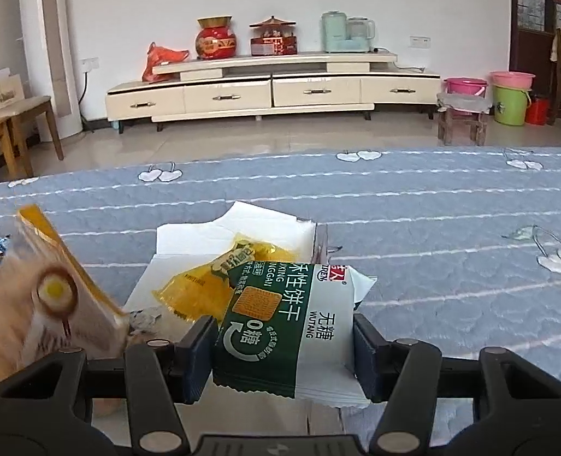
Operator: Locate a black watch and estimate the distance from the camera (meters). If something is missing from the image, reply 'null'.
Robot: null
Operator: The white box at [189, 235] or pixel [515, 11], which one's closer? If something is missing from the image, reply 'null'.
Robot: the white box at [189, 235]
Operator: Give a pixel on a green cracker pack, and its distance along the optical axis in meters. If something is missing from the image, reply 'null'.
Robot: [286, 323], 0.13 metres
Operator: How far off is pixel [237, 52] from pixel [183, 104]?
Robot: ~0.47 metres
